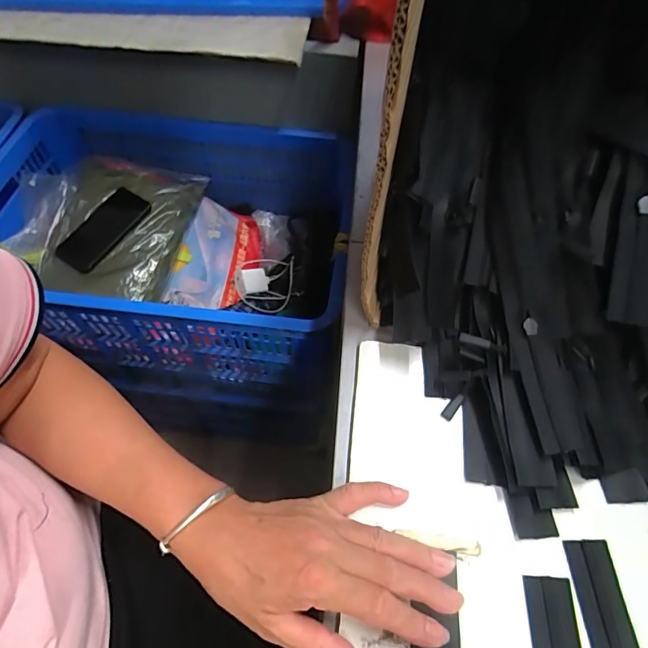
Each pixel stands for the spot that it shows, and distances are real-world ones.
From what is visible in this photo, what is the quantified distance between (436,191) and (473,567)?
0.277 meters

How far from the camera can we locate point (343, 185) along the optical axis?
84.3 cm

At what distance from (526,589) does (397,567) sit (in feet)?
0.300

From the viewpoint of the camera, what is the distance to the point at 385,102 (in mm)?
212

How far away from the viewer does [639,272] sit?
307 mm

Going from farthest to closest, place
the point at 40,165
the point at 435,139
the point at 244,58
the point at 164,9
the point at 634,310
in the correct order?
the point at 40,165, the point at 164,9, the point at 244,58, the point at 435,139, the point at 634,310

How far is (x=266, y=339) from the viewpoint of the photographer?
0.621 meters

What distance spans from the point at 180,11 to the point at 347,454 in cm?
77.1

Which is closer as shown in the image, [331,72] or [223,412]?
[331,72]

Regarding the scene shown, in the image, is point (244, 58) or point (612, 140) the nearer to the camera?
point (612, 140)

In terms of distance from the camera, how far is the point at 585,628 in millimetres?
273

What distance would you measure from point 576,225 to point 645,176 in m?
0.051

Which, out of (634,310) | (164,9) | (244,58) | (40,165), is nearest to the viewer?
(634,310)

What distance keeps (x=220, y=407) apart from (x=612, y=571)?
75.2cm

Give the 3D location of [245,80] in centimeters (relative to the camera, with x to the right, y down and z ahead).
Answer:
(-12.3, -38.0, 66.0)

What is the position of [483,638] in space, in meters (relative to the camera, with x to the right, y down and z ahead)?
(0.100, 0.197, 0.269)

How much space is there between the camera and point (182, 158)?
817mm

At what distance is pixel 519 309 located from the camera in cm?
33.5

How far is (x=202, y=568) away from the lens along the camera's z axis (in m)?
0.271

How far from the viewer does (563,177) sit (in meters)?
0.332

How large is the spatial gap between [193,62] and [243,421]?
68.0 centimetres

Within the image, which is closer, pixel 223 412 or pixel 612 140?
pixel 612 140

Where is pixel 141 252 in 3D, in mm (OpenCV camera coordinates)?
(-316, -125, 735)
